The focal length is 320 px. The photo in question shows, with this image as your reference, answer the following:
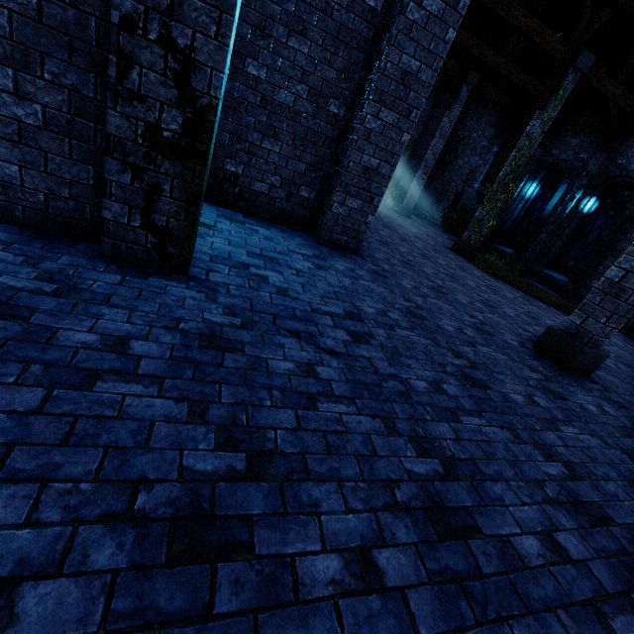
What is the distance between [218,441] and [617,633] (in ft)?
8.30

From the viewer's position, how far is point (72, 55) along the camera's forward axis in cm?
258

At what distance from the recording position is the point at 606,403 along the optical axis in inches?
187

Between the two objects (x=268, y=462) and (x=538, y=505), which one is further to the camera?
(x=538, y=505)

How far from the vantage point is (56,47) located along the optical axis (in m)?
2.53

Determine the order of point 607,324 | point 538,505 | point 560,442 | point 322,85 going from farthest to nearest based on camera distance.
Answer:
point 322,85 > point 607,324 > point 560,442 > point 538,505

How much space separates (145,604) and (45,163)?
11.6 feet

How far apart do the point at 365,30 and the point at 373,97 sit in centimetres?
106

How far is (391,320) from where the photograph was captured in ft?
14.8

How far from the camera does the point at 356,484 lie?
6.60ft

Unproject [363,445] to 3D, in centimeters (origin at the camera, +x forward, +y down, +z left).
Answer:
(231, 94, -34)

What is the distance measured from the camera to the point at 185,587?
1307 millimetres

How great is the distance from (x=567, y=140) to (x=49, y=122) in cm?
1836

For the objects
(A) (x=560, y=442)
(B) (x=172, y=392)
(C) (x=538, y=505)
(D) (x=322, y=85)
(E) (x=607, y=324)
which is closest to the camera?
(B) (x=172, y=392)

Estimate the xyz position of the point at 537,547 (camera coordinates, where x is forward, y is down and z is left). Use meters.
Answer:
(2.10, 1.53, -1.46)

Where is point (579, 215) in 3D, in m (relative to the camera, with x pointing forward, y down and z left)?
(12.80, -4.10, -10.58)

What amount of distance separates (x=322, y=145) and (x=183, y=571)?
6.44 m

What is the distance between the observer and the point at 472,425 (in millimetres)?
3018

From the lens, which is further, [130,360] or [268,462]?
[130,360]

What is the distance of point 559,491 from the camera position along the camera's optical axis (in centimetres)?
265

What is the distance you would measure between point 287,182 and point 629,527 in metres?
6.52

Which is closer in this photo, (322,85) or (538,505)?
(538,505)

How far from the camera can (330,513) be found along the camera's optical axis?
1.79 meters
